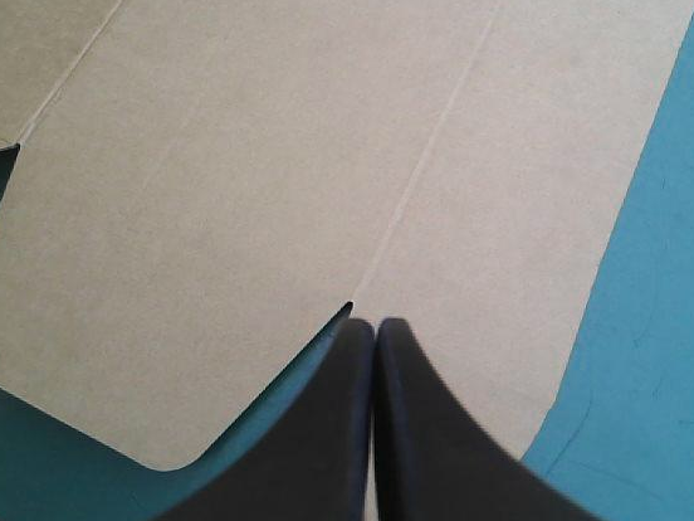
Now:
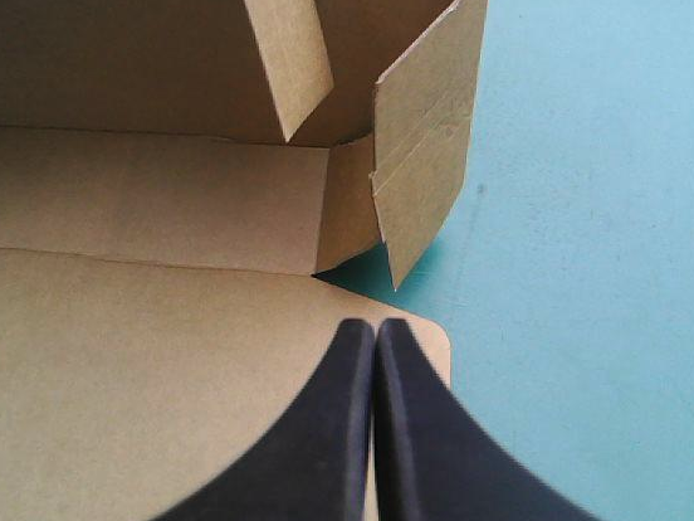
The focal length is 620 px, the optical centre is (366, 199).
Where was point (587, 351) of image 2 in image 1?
out of view
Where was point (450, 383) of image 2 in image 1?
[591, 224]
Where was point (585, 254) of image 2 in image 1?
out of view
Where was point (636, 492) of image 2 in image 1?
out of view
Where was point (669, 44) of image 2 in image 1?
out of view
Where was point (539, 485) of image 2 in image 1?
on the gripper
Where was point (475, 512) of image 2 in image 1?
on the gripper
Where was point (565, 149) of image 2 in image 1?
out of view
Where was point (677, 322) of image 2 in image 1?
out of view
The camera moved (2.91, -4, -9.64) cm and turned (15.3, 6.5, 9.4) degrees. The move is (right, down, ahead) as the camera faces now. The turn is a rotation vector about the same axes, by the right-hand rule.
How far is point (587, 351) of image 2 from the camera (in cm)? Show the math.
Same point in image 1: out of view, so can't triangulate
Depth ≈ 42.1 cm
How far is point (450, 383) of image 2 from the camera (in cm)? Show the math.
Same point in image 1: (591, 224)
Lens distortion: small
Corrected for the turn = (591, 224) rotated by (-15.3, -6.5, -9.4) degrees = (536, 359)
Parallax in x = 536 − 450 = 86 px
Pixels from centre = 536 − 366 = 170 px
Depth = (focal length × move right − pixels from centre × move ahead) ÷ parallax = (620 × 2.91 − 170 × (-9.64)) ÷ 86 = (1804.2 − (-1638.8)) ÷ 86 = 3443 ÷ 86 = 40.0 cm
